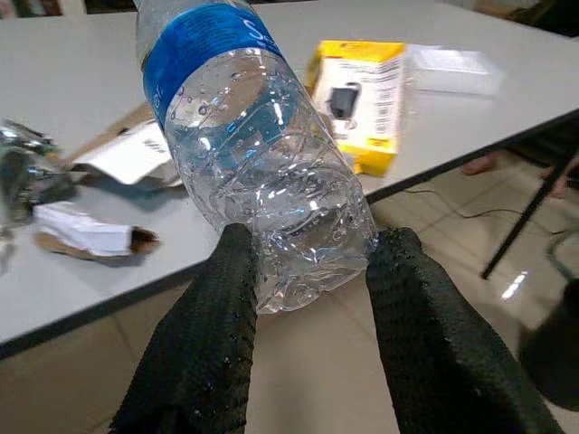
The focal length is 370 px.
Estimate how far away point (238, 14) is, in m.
0.126
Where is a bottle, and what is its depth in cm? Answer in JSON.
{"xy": [260, 163], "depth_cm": 10.6}
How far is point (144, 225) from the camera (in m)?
0.282
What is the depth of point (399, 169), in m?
0.367
